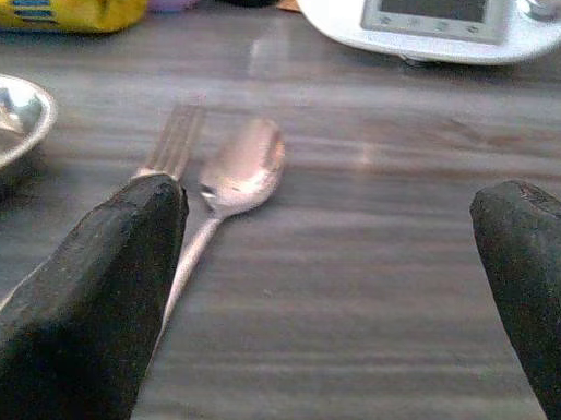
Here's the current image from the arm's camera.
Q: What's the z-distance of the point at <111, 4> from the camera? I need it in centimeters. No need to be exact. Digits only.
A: 41
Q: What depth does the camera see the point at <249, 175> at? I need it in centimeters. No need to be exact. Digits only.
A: 22
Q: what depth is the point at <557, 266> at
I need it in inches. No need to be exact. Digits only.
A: 3
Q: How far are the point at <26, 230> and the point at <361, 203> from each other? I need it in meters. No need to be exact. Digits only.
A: 0.15
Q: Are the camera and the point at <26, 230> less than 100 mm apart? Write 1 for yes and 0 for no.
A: 0
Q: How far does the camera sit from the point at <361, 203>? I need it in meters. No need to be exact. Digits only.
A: 0.22
